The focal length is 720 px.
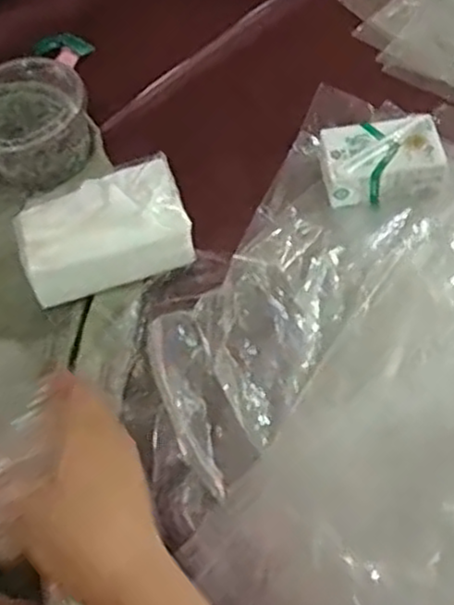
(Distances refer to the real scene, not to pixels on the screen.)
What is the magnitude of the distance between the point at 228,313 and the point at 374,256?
0.132 metres

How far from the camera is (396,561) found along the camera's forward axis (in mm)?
486

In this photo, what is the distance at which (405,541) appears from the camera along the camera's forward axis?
491 millimetres

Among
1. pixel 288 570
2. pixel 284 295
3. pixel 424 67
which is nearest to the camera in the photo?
pixel 288 570

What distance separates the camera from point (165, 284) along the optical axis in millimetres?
626

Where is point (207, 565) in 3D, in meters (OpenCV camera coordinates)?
(-0.009, 0.161, 0.500)

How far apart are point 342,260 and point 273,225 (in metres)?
0.071

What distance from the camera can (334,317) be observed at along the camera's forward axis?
57.2cm

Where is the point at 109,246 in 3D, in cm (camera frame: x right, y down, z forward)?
(-9.2, -4.7, 59.4)

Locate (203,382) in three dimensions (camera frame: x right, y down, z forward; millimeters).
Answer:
(-15, 55, 557)

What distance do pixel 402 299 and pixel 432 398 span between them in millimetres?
84

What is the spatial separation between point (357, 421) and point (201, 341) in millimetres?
128

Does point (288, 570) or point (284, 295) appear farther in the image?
point (284, 295)

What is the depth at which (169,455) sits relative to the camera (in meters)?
0.549

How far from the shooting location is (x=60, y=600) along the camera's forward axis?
1.585ft

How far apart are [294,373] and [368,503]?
104 millimetres

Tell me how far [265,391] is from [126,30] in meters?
0.482

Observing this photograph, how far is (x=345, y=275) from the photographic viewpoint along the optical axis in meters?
0.593

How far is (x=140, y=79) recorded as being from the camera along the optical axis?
782mm

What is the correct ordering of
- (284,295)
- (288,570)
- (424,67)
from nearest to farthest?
1. (288,570)
2. (284,295)
3. (424,67)

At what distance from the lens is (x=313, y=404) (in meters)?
0.534

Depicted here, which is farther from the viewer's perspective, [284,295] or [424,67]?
[424,67]
